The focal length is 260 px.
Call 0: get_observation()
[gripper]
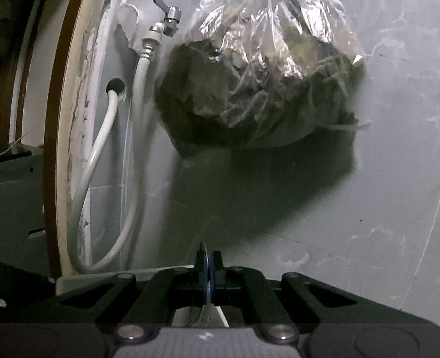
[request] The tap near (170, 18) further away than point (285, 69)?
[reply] Yep
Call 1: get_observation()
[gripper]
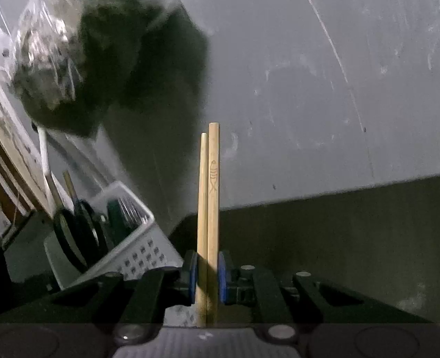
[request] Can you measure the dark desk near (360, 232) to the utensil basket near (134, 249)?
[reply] 25.1 cm or so.
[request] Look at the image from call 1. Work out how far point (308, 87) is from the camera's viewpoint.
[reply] Depth: 29.5 cm.
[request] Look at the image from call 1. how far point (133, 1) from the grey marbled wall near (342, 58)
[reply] The distance is about 24.7 cm.
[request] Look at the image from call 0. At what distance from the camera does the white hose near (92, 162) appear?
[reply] About 38.7 cm from the camera.
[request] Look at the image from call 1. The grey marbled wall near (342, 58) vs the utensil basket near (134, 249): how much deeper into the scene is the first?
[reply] by 4.3 cm
